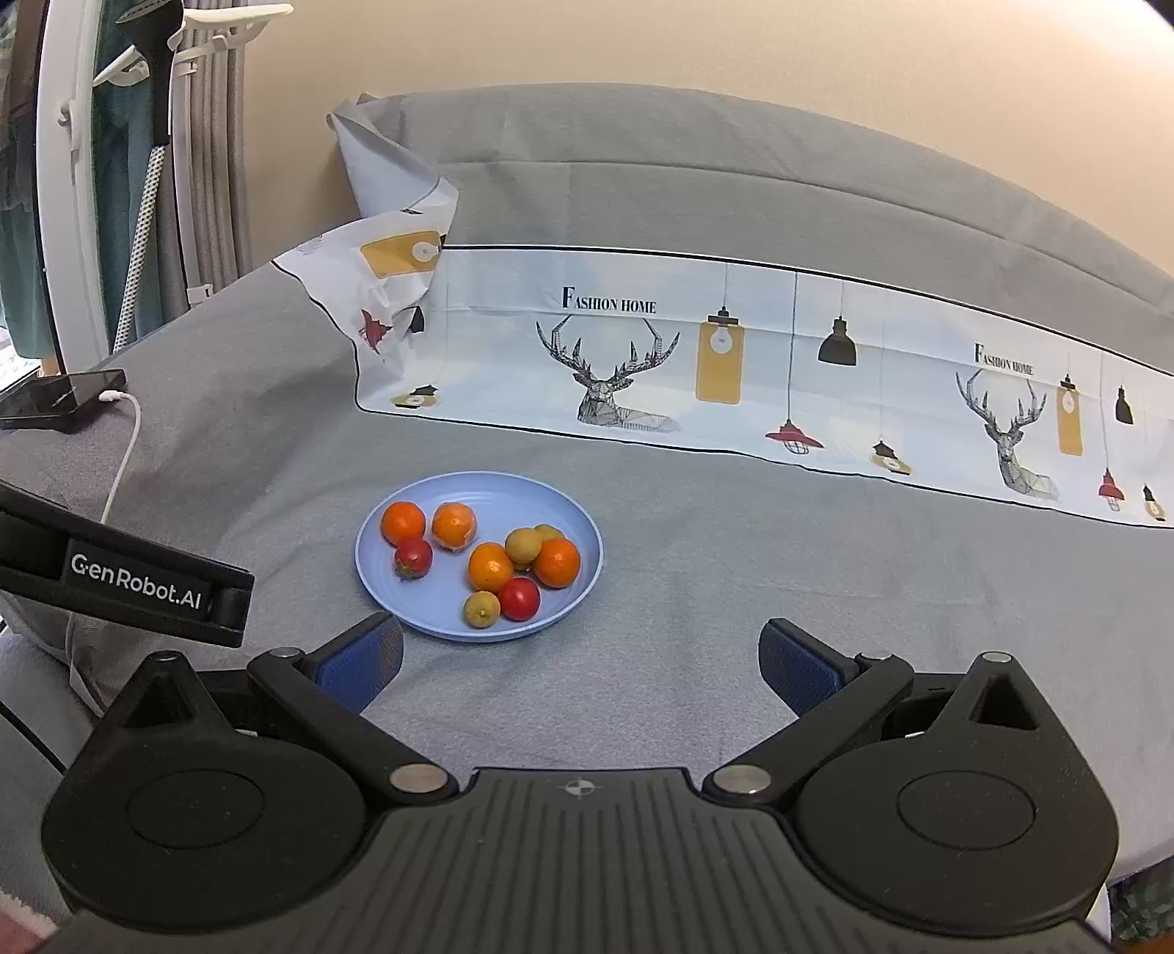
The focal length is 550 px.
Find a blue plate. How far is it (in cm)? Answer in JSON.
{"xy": [507, 501], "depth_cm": 49.8}
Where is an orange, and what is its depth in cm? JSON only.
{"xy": [556, 564], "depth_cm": 41.3}
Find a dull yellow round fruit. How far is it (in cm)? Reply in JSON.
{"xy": [523, 544], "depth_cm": 41.2}
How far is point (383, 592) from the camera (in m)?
0.389
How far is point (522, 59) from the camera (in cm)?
68.6
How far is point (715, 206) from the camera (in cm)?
64.2
